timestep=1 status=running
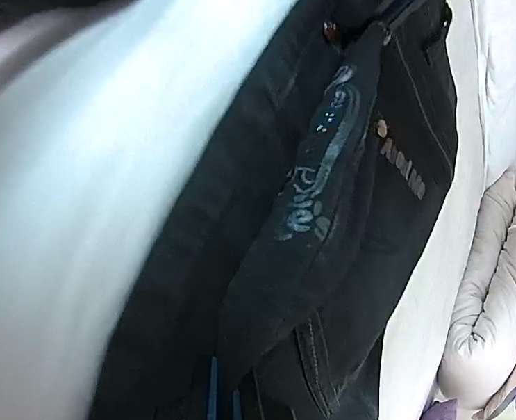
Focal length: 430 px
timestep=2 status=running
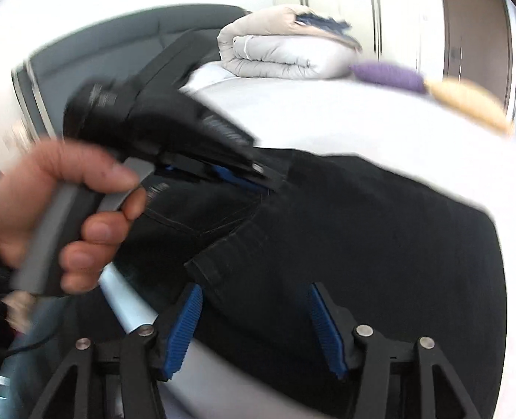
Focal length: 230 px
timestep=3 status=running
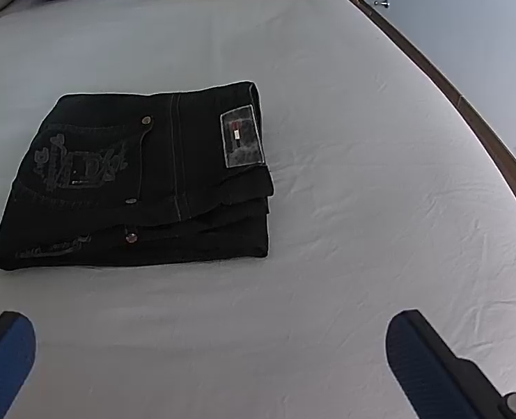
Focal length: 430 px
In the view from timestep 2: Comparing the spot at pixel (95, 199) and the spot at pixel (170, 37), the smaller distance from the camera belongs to the spot at pixel (95, 199).
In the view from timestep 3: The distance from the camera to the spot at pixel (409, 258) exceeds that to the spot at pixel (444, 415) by 26 centimetres.
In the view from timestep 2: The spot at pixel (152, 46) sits 115 centimetres from the camera.
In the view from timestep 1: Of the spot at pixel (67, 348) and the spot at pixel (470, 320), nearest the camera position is the spot at pixel (67, 348).
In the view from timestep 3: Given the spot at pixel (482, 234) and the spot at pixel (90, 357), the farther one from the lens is the spot at pixel (482, 234).
